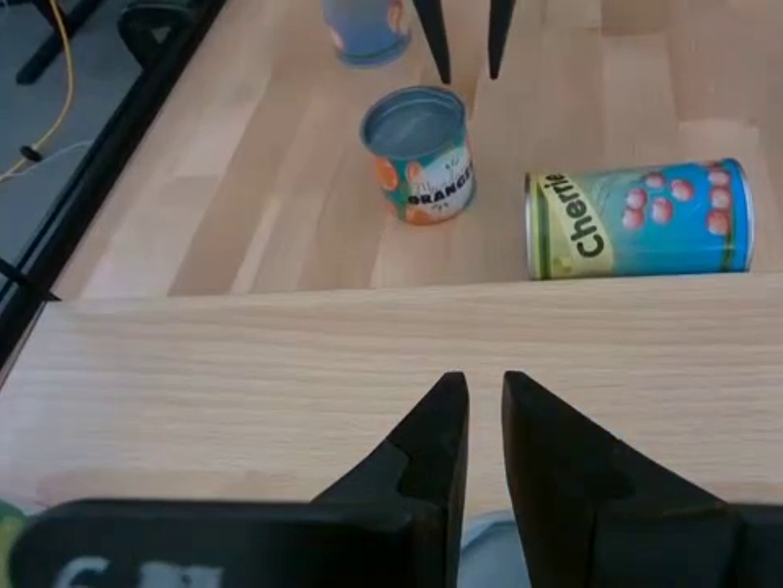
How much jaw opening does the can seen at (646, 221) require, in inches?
2.0 in
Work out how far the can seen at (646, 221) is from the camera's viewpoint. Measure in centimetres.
23.8 cm
